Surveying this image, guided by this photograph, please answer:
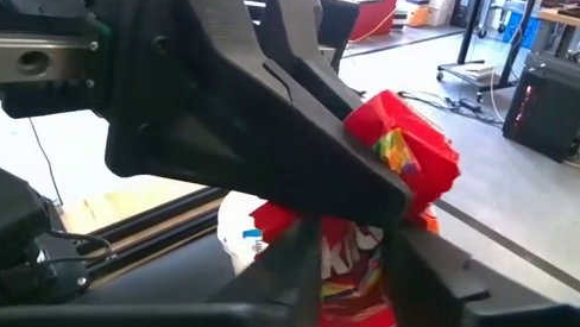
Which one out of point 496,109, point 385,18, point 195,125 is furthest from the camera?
point 385,18

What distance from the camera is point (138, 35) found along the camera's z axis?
3.66 inches

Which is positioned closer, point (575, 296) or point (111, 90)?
point (111, 90)

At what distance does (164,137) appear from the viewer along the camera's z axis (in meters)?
0.114

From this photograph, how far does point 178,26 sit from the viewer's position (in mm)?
96

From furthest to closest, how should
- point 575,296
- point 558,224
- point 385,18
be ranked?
point 385,18, point 558,224, point 575,296

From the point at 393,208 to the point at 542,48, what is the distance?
3.338 m

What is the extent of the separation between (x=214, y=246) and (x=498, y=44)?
4.743 metres

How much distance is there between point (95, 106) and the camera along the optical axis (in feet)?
0.351

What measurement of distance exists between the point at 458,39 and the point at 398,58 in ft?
4.490

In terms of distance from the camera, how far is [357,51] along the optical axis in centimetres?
434.0

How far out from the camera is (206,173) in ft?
0.369

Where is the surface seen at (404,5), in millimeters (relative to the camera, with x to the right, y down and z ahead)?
(1590, -2188, 5174)

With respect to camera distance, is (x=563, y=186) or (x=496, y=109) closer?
(x=563, y=186)

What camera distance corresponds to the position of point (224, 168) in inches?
4.36

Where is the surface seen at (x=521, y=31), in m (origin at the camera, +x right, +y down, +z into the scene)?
(1.895, -1.082, 2.981)

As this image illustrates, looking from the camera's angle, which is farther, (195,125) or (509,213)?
(509,213)

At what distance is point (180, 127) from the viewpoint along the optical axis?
4.48 inches

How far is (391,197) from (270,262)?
0.037 metres

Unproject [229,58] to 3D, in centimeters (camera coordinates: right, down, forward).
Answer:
(-1.5, -2.6, 9.7)

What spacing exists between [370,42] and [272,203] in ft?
16.150

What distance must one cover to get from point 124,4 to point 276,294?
77 mm

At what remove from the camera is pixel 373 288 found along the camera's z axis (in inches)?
4.25
